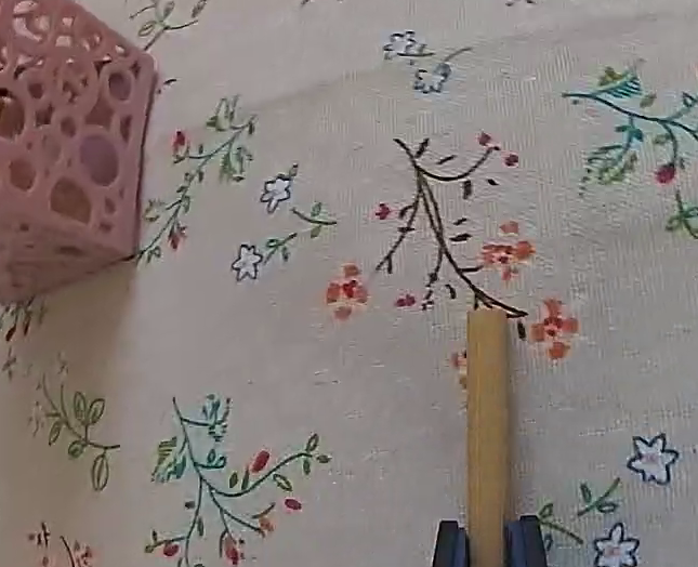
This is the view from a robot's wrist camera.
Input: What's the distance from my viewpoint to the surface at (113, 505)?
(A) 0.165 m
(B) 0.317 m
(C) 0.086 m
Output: (A) 0.165 m
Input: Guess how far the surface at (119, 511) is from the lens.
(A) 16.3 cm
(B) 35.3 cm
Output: (A) 16.3 cm
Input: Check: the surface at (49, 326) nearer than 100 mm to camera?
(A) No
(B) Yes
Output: (A) No
